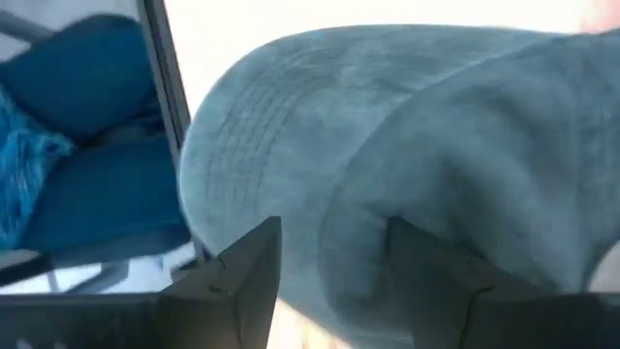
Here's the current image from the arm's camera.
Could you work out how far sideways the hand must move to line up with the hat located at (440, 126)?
Right 0.029 metres
